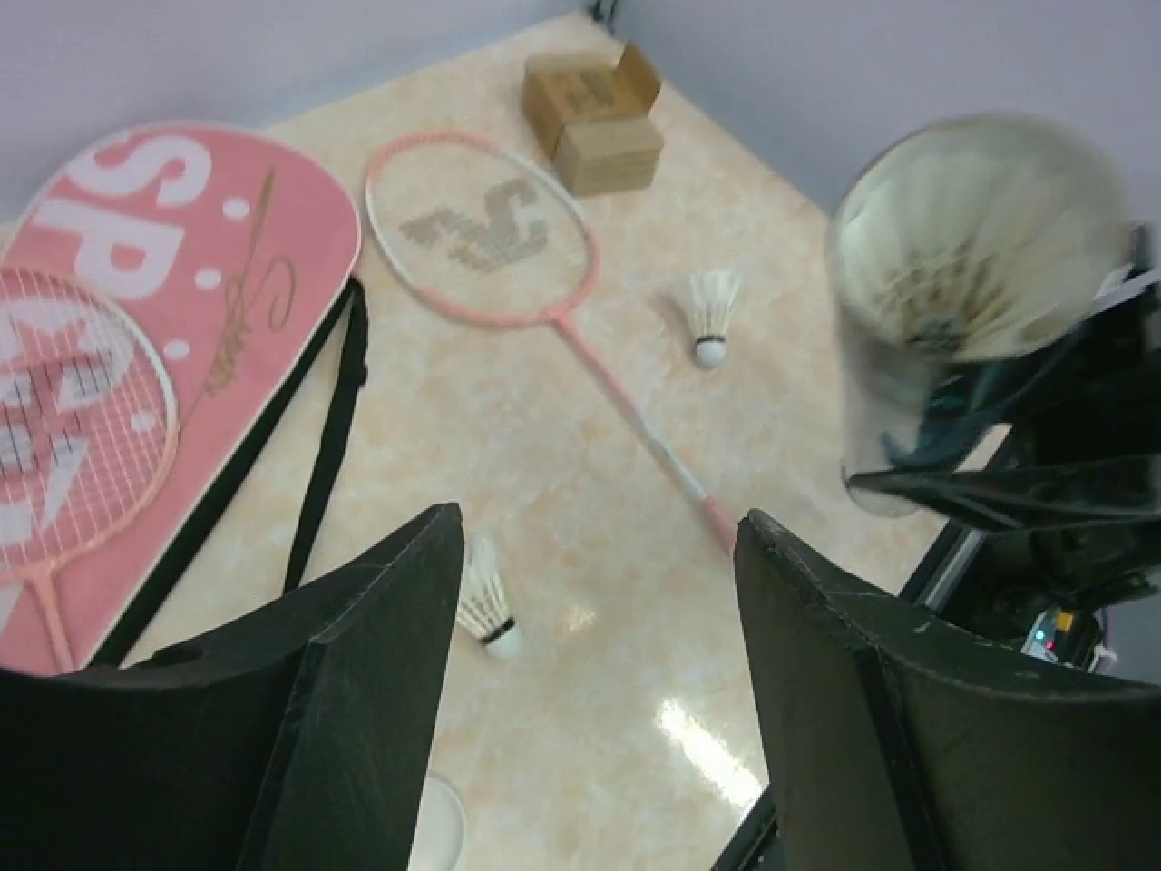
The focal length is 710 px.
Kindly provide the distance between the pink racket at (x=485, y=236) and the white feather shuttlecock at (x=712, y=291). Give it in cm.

21.4 cm

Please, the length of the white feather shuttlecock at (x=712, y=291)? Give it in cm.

7.9 cm

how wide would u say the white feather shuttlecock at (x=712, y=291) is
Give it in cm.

4.1 cm

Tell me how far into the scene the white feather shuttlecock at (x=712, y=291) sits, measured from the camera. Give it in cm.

63.7 cm

